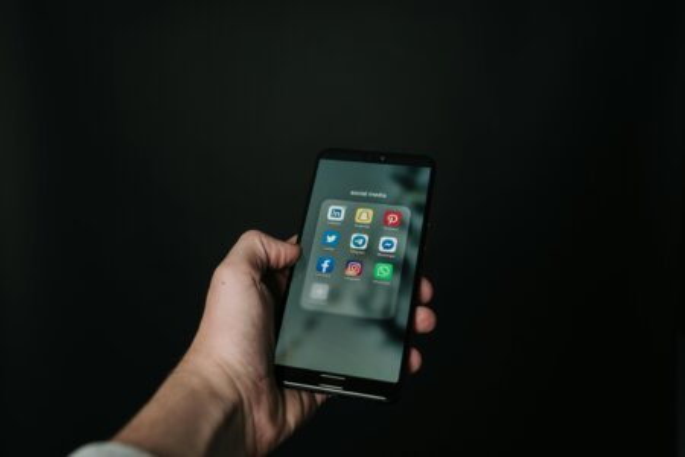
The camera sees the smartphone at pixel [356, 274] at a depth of 795 mm.
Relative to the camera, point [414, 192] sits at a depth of 805 mm.
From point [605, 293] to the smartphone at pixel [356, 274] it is 246 mm.
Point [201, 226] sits 1044 mm from the camera.
